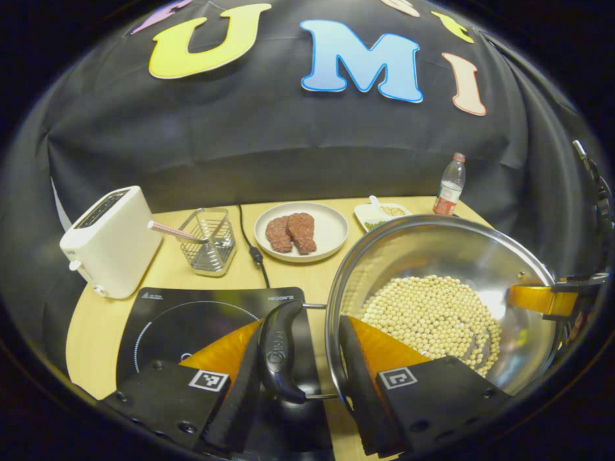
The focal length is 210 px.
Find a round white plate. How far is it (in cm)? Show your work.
Location: (326, 223)
Endpoints: (253, 232), (348, 232)
Apparent size = 348 − 253 = 95 px
Real size ≈ 22.3 cm
Depth = focal length × real size / apparent size = 210 × 22.3 / 95 = 49.3 cm
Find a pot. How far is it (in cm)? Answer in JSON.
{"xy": [437, 298], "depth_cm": 18.6}
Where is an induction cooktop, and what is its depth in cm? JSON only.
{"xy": [189, 318], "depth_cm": 25.0}
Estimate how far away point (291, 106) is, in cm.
46.1
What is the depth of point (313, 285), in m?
0.37
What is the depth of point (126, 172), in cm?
47.4
